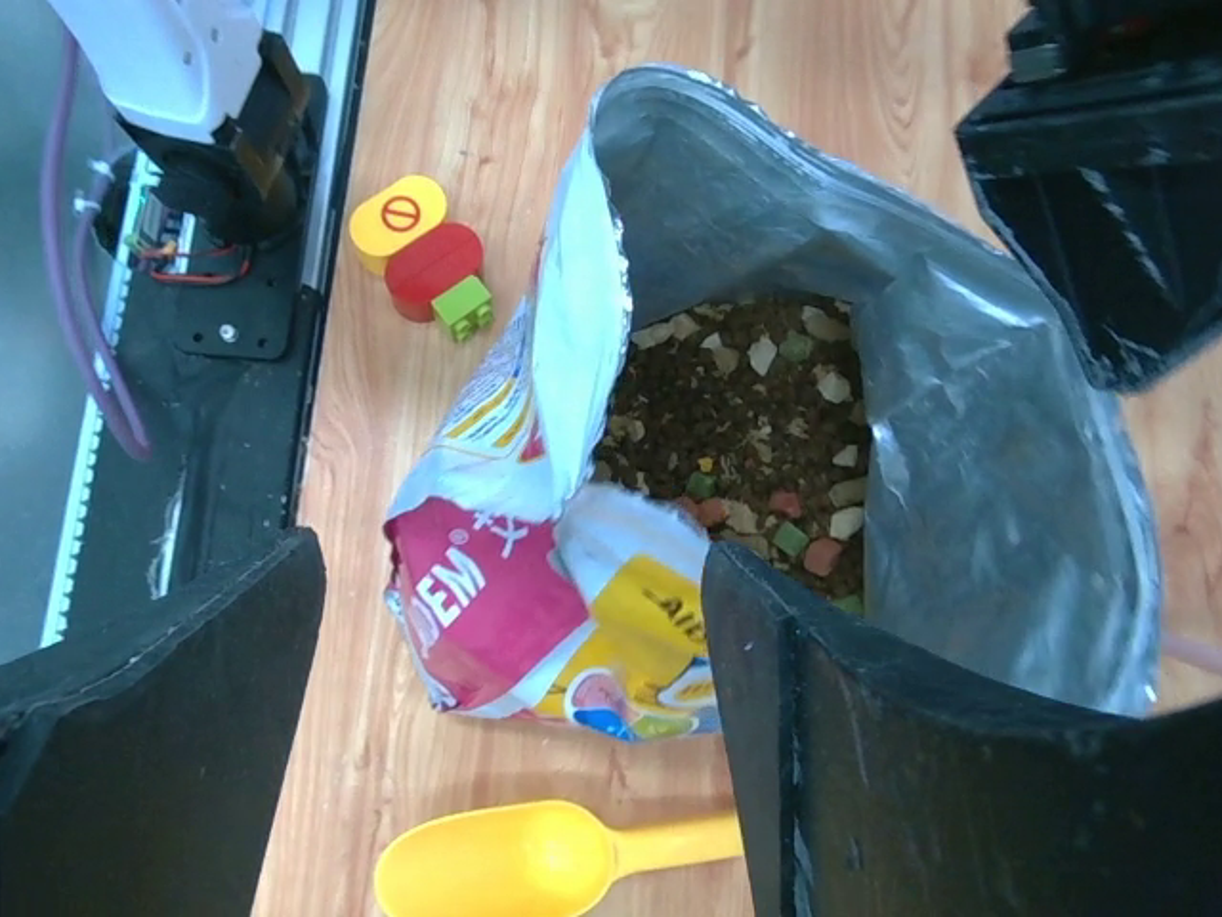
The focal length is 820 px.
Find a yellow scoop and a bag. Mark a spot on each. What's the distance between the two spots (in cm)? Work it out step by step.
Yellow scoop: at (512, 860), depth ≈ 42.7 cm
Bag: at (703, 211), depth ≈ 28.3 cm
Gap in the image plane ≈ 30.5 cm
Depth gap = 42.7 - 28.3 = 14.4 cm
Straight-line distance = √(gap in the image plane² + depth gap²) = √(30.5² + 14.4²) = 33.7 cm
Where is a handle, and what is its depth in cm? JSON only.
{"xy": [694, 841], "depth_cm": 44.6}
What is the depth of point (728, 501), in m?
0.403
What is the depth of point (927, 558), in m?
0.309
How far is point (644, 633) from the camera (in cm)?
26.0
